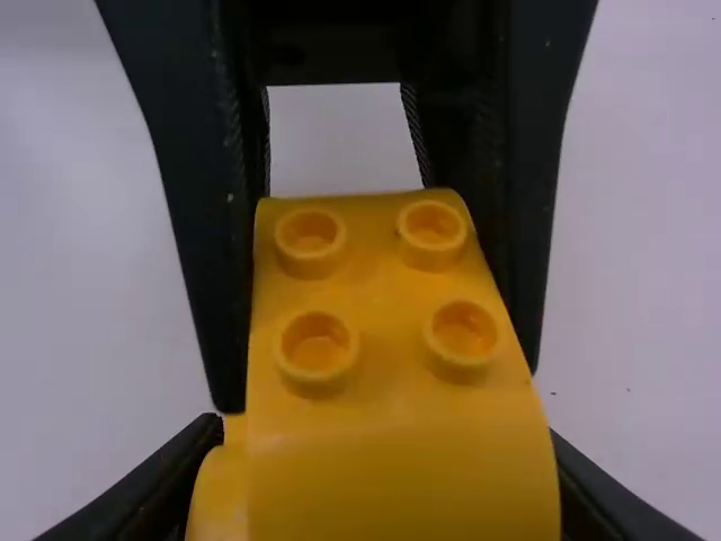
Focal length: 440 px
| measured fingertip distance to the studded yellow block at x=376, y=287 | 5 centimetres |
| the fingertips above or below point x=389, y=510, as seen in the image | above |
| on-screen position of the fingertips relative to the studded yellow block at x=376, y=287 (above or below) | below |
